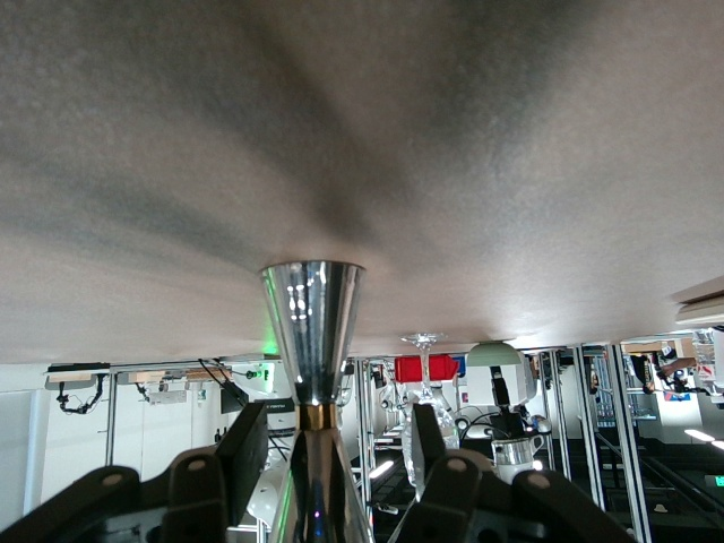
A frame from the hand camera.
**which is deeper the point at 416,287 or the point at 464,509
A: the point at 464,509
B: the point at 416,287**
B: the point at 416,287

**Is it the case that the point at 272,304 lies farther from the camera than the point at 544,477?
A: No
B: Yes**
B: Yes

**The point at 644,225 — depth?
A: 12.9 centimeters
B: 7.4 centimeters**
A: 12.9 centimeters

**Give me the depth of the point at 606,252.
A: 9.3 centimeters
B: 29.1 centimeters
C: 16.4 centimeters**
C: 16.4 centimeters

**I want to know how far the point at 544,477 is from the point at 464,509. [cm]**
2.5 centimeters

